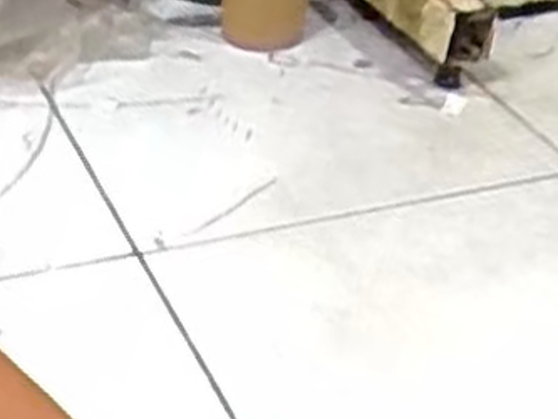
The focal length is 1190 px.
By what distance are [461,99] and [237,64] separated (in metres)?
0.220

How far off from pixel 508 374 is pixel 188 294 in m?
0.228

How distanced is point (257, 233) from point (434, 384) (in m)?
0.197

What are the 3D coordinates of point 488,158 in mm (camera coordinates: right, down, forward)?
(178, -43, 1038)

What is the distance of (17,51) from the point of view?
1.134 m

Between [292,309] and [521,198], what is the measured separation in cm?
23.8

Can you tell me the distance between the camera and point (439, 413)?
767 mm

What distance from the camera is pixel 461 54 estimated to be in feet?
3.526

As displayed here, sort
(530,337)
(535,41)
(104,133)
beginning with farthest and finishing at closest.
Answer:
(535,41) → (104,133) → (530,337)

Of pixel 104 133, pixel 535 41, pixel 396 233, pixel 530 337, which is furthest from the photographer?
pixel 535 41

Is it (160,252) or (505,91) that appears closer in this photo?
(160,252)

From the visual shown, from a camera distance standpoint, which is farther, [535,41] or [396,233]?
[535,41]

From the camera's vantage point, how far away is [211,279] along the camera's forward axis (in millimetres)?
862

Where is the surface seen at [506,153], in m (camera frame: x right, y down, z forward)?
(0.195, -0.047, 1.049)

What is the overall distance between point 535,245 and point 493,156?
0.465 feet

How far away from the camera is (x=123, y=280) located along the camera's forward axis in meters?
0.867

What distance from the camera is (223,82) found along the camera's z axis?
1.147 m

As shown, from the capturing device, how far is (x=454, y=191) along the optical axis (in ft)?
3.191

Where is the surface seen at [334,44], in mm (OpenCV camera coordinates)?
(54, -164, 1209)

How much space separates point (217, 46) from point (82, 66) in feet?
0.439

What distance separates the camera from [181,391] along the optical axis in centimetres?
78.6

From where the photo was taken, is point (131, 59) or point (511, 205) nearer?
point (511, 205)

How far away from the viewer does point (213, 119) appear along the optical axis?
1.105 meters
